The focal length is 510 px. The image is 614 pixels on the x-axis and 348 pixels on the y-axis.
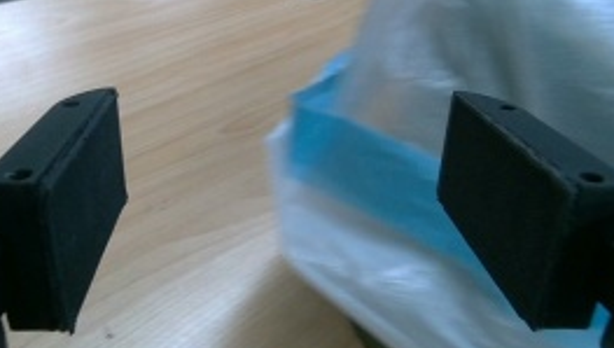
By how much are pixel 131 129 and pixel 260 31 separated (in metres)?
0.176

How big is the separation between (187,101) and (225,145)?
0.050 metres

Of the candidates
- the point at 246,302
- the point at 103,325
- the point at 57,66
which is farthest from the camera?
the point at 57,66

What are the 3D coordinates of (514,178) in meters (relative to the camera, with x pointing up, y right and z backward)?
(-0.001, 0.036, -0.093)

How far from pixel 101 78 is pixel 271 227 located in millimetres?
172

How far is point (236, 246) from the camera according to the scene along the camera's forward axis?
30.0 centimetres

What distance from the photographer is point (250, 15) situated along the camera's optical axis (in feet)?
1.555

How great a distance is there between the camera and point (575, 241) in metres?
0.082

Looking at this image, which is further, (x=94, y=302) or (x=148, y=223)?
(x=148, y=223)

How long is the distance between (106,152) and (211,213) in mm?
215

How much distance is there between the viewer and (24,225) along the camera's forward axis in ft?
0.236

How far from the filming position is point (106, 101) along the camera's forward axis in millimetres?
99

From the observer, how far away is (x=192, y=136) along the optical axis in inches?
13.66

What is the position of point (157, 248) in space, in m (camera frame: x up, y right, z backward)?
(-0.042, -0.085, -0.283)

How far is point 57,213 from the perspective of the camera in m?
0.075

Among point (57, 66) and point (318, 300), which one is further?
point (57, 66)

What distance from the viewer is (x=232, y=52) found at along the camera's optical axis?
0.426 metres

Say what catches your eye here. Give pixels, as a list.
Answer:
- liner (577,36)
